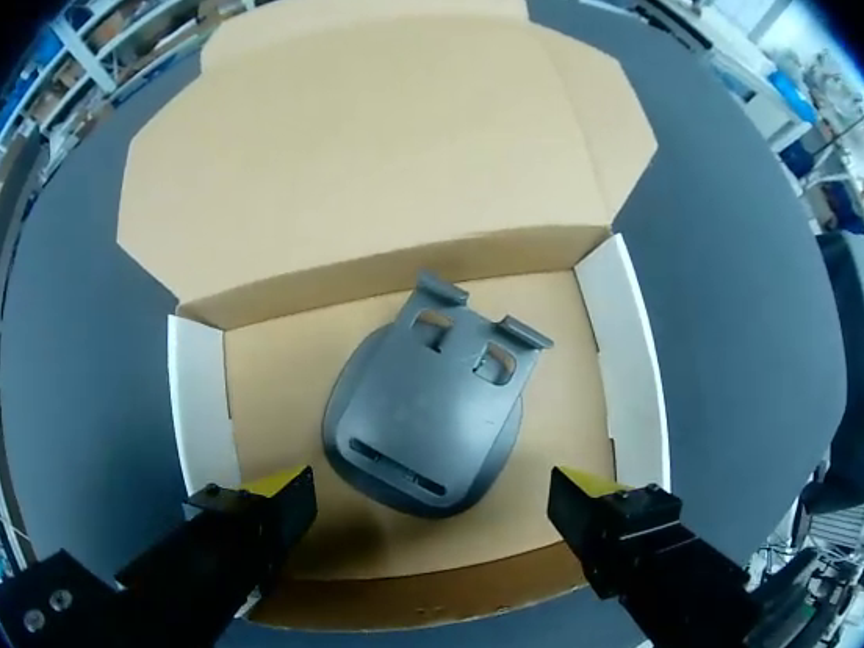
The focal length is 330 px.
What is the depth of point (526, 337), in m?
0.128
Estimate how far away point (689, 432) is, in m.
0.154
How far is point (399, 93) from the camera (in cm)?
10.7
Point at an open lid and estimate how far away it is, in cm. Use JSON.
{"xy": [371, 130], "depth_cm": 10.9}
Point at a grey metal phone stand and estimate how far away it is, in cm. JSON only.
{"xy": [426, 407], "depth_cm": 13.4}
